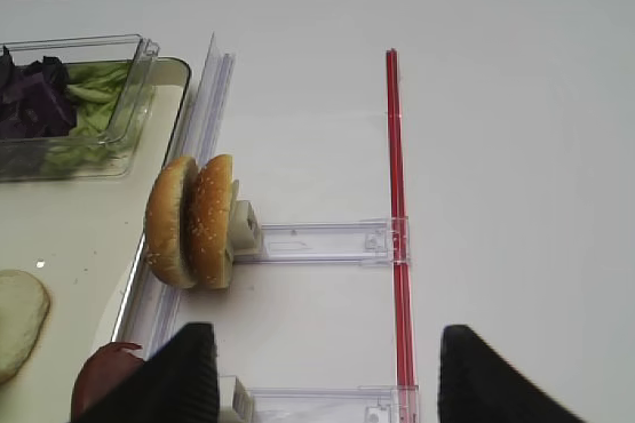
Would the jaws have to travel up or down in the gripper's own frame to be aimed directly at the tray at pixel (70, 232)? Down.
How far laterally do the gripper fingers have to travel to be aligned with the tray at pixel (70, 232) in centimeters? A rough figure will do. 20 cm left.
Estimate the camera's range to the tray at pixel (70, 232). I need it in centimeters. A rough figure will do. 44 cm.
